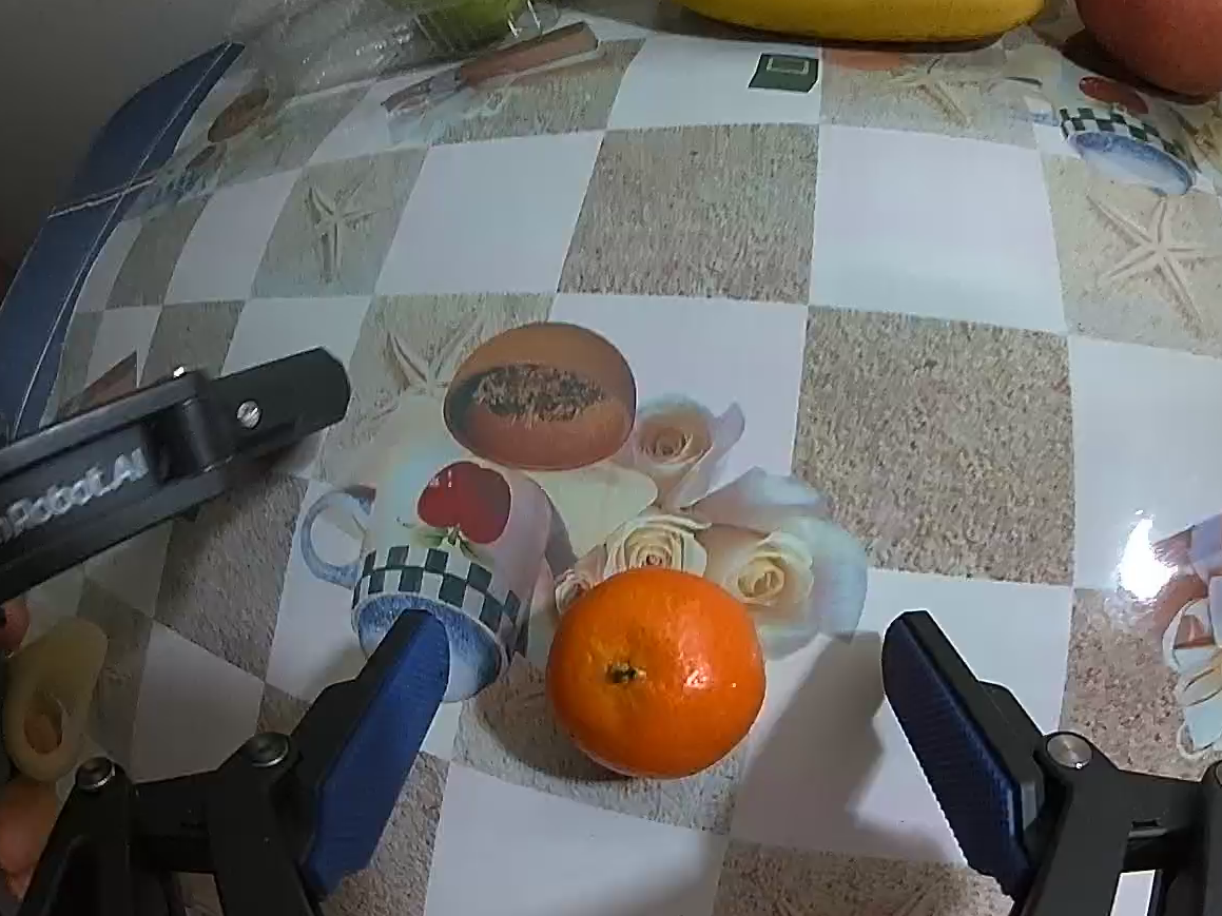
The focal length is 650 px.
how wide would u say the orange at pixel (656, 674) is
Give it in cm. 3.8 centimeters
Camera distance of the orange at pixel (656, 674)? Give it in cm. 10.0 centimeters
